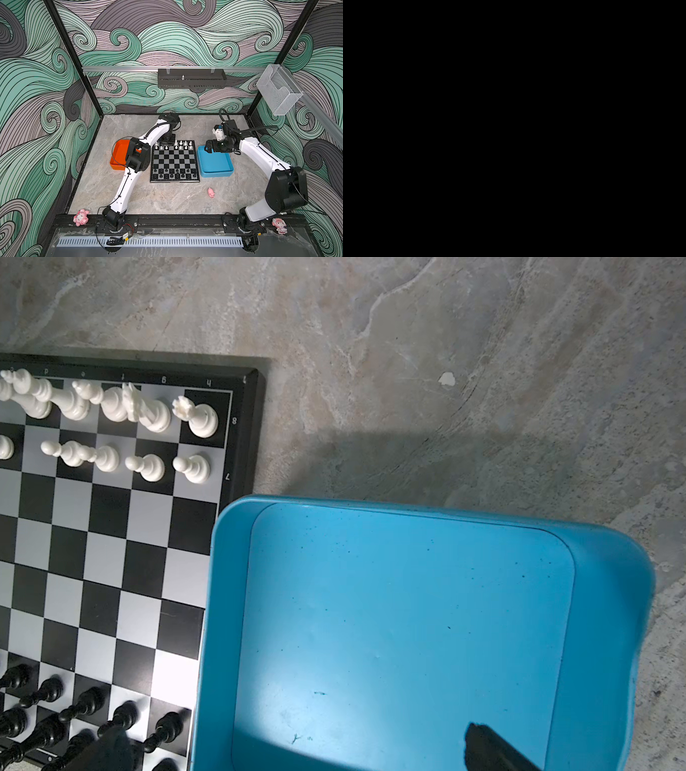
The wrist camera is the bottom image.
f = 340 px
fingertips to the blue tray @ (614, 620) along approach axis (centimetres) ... 5.2
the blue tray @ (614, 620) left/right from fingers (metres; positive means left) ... -0.135
